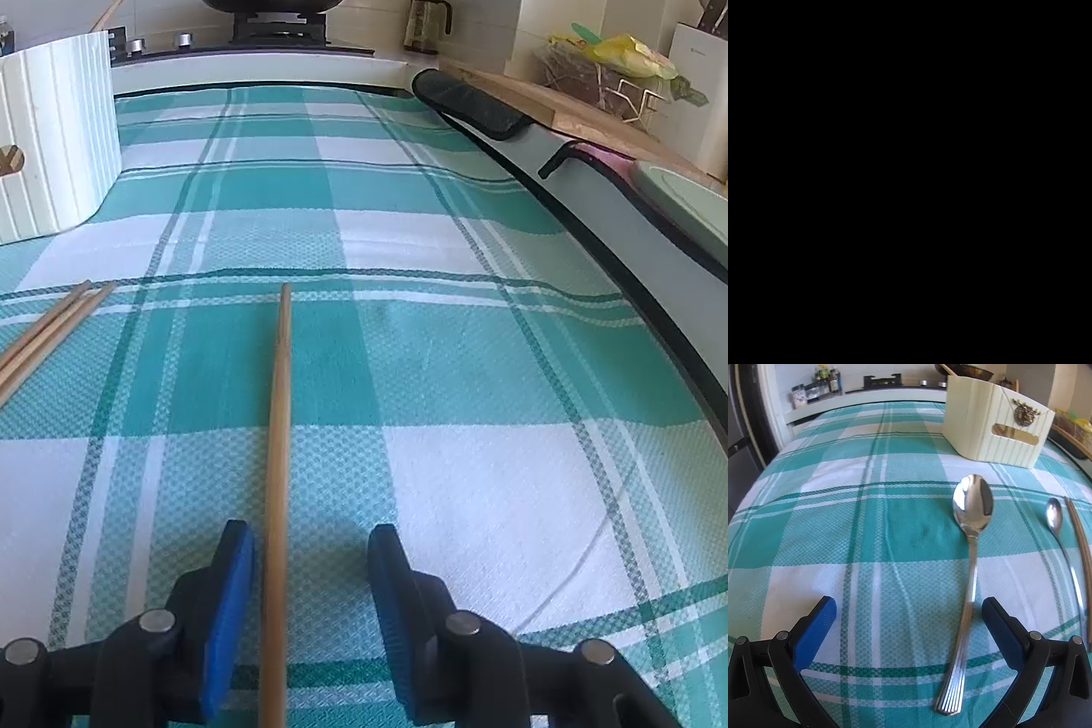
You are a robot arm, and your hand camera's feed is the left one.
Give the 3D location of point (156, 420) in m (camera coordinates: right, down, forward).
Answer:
(-0.071, 0.019, 0.144)

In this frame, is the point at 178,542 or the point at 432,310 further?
the point at 432,310

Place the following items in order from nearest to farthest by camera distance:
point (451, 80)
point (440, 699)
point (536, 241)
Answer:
1. point (440, 699)
2. point (536, 241)
3. point (451, 80)

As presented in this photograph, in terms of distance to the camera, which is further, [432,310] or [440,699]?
[432,310]

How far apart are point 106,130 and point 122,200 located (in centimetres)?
5.9

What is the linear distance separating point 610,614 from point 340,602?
0.282 feet

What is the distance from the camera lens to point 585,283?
0.843ft

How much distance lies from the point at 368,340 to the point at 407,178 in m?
0.199

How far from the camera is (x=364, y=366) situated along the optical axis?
17.6cm

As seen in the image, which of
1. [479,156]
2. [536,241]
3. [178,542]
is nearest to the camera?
[178,542]

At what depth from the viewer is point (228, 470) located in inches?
5.29

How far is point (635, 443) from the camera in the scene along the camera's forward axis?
16.5 centimetres

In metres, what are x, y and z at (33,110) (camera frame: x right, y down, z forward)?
(-0.176, -0.151, 0.176)

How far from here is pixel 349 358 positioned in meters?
0.178

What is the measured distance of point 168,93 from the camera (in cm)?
54.7

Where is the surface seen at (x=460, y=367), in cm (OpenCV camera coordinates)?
(3.9, 0.1, 18.3)

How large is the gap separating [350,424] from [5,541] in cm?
12.2

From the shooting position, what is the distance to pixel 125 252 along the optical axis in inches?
8.70

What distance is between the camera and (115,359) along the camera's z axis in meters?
0.163

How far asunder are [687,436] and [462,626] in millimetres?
170

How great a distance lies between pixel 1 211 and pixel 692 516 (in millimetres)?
395

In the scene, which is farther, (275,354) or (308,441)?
(275,354)

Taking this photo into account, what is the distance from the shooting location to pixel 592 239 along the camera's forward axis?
289 mm
